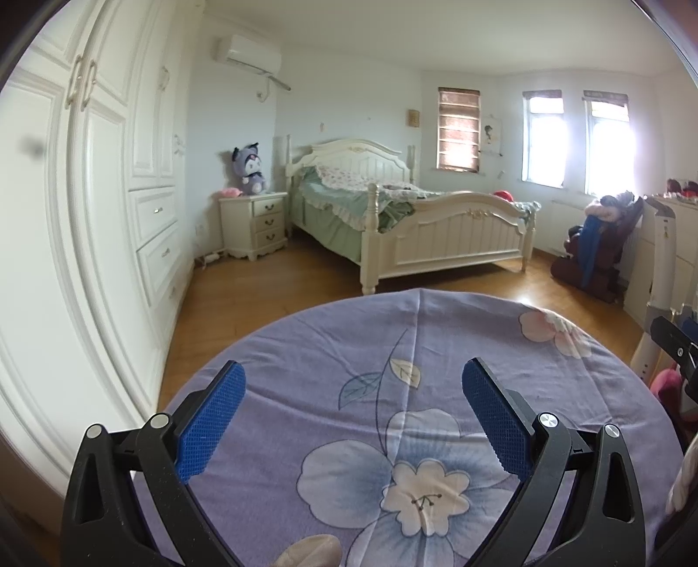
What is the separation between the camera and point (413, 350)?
29.9 cm

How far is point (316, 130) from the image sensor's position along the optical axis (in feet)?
9.57

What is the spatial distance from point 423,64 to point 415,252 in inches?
133.13

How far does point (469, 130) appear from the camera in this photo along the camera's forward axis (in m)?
3.21

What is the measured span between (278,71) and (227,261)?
2299 millimetres

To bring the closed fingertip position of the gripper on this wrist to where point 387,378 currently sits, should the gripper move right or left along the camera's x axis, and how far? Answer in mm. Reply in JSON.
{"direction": "right", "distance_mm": 37}

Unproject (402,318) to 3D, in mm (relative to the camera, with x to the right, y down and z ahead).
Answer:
(70, 37, 355)

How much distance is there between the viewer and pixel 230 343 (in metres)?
1.21

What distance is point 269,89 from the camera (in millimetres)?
2383

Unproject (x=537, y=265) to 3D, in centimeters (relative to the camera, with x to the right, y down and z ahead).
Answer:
(204.8, -27.7, 242.6)

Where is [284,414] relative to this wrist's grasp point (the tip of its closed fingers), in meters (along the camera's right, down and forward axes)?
(-0.056, 0.070, 0.077)

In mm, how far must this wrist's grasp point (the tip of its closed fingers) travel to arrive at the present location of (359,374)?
141

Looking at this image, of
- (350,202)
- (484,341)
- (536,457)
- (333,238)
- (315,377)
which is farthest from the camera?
(333,238)

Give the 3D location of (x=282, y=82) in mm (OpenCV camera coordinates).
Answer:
(-816, -2523, 2467)

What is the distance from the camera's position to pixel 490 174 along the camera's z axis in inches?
128.43

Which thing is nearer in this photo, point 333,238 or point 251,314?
point 251,314

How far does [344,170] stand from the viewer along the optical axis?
10.071 feet

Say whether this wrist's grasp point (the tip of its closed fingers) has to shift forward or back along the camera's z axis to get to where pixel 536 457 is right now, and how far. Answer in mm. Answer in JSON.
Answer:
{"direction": "back", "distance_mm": 78}

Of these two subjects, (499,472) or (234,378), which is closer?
(234,378)

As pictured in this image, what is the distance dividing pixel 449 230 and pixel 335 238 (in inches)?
31.60

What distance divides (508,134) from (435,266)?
2848 millimetres

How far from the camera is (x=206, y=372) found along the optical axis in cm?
23.8

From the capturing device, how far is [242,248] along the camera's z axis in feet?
7.82

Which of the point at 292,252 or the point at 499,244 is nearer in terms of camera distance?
the point at 499,244

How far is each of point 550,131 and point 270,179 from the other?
3.68m

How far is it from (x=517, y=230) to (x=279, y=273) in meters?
2.10

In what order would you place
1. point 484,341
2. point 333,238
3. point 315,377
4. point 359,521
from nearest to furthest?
1. point 359,521
2. point 315,377
3. point 484,341
4. point 333,238
